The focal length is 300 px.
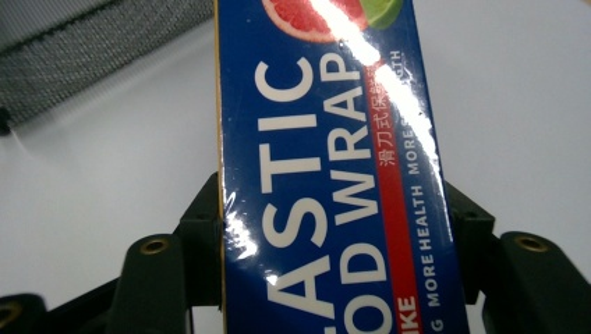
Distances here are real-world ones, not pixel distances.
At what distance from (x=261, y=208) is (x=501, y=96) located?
23.6 cm

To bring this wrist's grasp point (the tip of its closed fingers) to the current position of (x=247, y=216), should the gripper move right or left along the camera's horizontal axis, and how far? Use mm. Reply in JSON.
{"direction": "left", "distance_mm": 21}

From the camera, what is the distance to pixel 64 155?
208mm

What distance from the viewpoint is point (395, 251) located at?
0.236 ft

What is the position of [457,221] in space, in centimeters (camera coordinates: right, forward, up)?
(4.1, 7.5, -1.4)

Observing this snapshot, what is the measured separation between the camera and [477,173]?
0.207 metres

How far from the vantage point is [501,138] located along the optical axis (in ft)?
0.713

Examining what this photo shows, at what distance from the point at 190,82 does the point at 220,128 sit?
0.170m

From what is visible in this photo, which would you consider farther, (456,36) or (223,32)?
(456,36)

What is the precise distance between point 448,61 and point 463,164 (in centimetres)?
8.9

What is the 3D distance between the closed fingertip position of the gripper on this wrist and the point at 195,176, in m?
0.118

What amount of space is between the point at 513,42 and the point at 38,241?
37.8 centimetres

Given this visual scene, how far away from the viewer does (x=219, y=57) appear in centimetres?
8.4

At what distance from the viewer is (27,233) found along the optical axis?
7.45 inches

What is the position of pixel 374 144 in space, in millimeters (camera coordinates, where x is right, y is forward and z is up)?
(20, 78, 6)

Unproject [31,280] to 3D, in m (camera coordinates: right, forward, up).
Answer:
(-0.157, 0.179, -0.068)

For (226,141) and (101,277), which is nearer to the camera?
(226,141)

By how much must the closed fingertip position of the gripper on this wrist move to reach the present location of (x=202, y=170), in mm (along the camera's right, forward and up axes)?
(-71, 92, 4)

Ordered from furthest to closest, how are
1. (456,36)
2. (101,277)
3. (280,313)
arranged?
(456,36) > (101,277) > (280,313)

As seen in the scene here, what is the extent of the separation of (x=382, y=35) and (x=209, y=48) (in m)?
0.192

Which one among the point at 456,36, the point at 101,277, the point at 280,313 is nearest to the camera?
the point at 280,313

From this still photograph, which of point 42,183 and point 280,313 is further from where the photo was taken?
point 42,183

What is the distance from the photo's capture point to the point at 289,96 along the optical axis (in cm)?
8.1

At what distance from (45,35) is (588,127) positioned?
1.203ft

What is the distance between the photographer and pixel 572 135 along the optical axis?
0.219 meters

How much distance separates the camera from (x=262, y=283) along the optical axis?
2.80 inches

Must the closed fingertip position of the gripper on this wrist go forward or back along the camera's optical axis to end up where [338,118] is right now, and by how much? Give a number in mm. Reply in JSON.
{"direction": "back", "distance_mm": 33}
